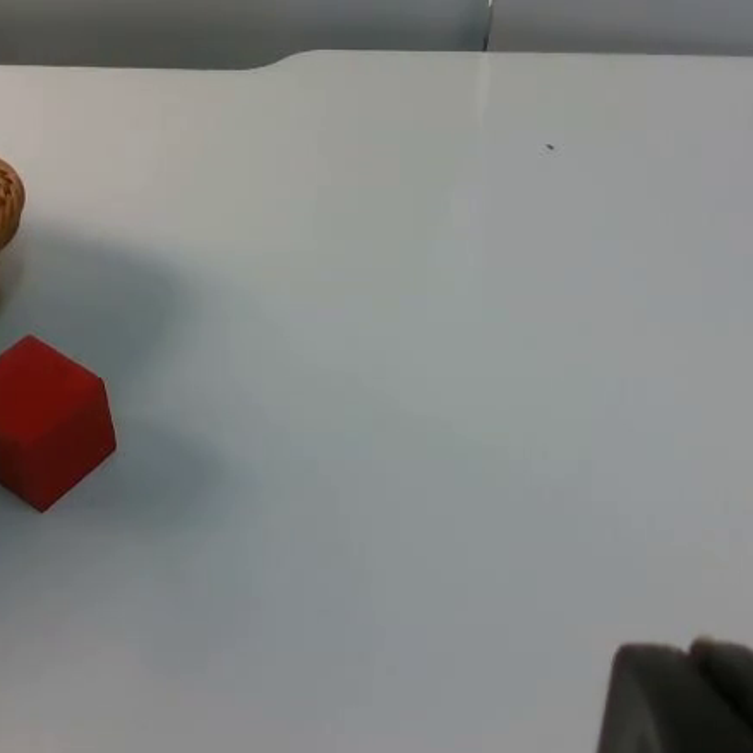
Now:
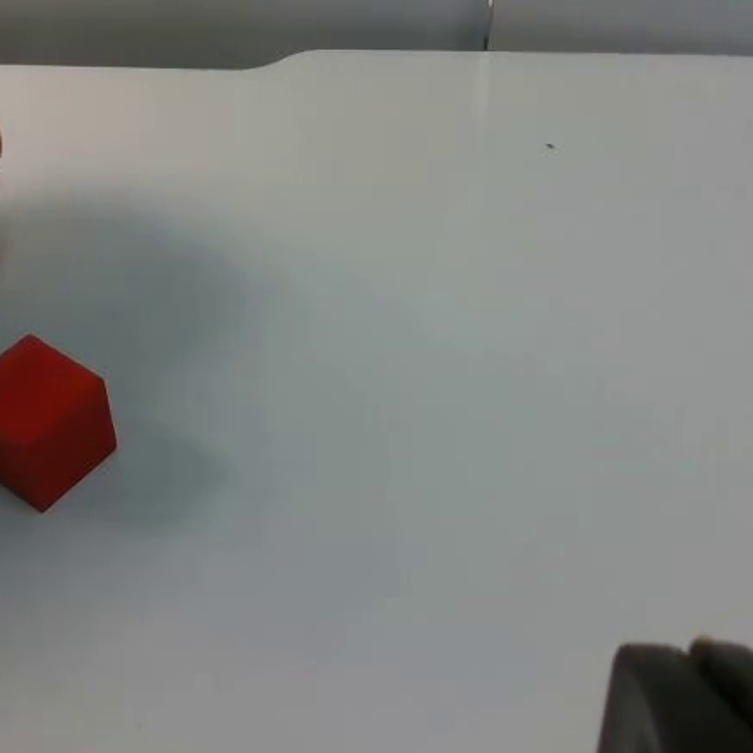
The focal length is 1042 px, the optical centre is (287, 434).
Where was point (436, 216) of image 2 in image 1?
[435, 217]
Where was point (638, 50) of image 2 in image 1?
[638, 51]
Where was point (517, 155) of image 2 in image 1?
[516, 155]
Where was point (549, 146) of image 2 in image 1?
[549, 147]
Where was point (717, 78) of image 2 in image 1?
[717, 78]
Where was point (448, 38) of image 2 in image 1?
[448, 39]
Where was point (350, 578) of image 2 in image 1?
[349, 579]
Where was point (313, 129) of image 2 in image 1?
[312, 130]
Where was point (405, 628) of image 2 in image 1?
[404, 629]
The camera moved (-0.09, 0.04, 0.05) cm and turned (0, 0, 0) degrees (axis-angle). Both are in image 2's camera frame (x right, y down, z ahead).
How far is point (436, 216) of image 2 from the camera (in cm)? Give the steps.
Match in image 1: (435, 217)
Lens distortion: small
Corrected for the turn = (435, 217) rotated by (0, 0, 0) degrees = (435, 217)
Shift in x = 435 − 436 = -1 px, too small to triangulate
Depth by eye ≈ 62.6 cm
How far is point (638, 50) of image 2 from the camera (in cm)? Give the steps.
Match in image 1: (638, 51)
Lens distortion: small
Corrected for the turn = (638, 51) rotated by (0, 0, 0) degrees = (638, 51)
Shift in y = 51 − 50 = 1 px, too small to triangulate
Depth by eye ≈ 76.9 cm
